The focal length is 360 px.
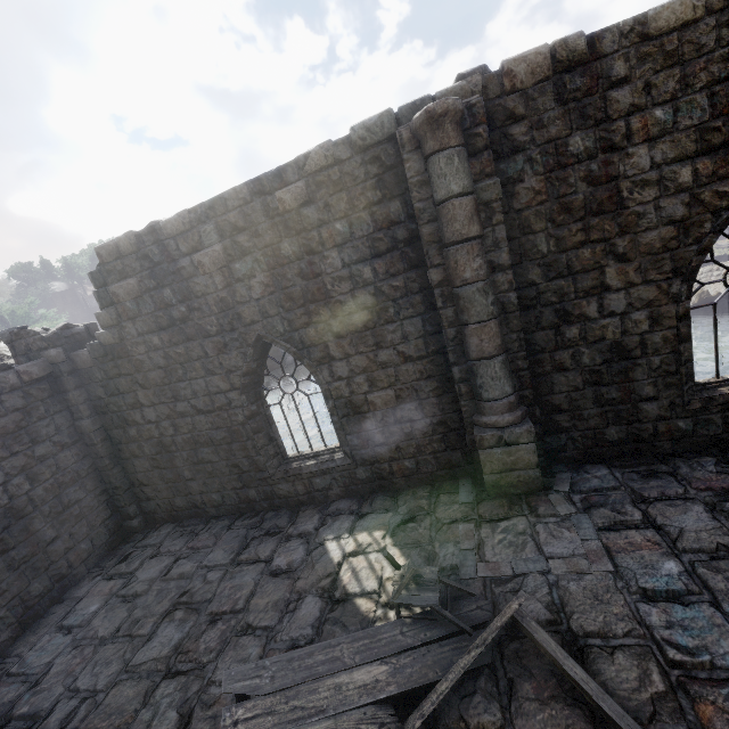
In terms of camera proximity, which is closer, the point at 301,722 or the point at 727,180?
the point at 301,722

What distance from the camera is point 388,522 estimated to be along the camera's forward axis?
719cm

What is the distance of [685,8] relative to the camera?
15.9 ft

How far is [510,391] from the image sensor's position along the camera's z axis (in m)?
6.43

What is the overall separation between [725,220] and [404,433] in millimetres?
6195

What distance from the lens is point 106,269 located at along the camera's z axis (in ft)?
25.4

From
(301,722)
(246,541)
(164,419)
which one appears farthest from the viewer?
(164,419)

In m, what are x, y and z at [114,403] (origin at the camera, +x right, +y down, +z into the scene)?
(-6.11, 0.96, 8.91)

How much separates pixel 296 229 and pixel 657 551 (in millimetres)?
7481

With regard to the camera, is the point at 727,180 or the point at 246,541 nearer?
the point at 727,180

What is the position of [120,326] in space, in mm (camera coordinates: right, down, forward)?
(-5478, -855, 8172)

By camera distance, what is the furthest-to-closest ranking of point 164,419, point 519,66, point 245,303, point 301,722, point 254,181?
point 164,419, point 245,303, point 254,181, point 519,66, point 301,722

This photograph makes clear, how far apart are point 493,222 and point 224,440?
7.22 metres

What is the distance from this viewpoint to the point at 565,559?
5.23 meters

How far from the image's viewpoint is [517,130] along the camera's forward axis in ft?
18.4

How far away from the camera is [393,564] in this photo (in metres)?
5.06

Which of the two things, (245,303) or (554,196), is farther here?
(245,303)

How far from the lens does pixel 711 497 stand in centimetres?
555

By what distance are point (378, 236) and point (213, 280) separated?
3.43m

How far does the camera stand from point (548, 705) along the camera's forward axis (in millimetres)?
3777

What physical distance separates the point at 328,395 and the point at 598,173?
6.01m

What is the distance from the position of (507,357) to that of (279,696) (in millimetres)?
5627

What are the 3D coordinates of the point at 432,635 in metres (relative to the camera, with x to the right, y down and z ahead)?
(0.85, 3.41, 4.59)
